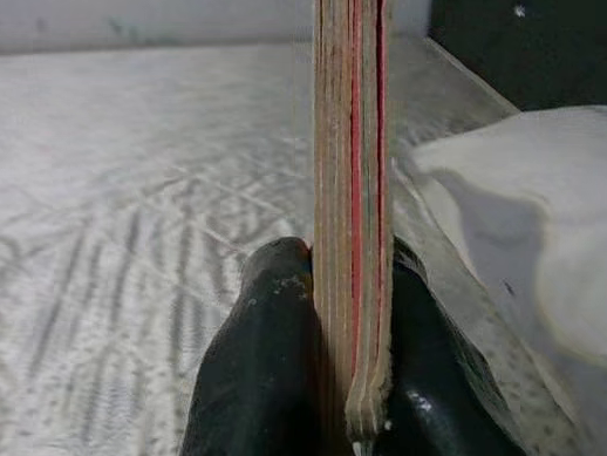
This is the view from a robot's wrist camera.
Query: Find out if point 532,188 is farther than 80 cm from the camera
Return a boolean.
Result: false
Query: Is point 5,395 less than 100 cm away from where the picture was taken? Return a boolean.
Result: true
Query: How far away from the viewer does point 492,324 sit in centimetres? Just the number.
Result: 52.3
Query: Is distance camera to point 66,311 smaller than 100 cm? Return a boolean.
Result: true
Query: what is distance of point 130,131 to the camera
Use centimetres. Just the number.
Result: 86.0
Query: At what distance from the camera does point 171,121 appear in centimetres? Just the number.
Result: 88.8
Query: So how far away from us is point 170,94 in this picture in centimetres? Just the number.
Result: 98.2
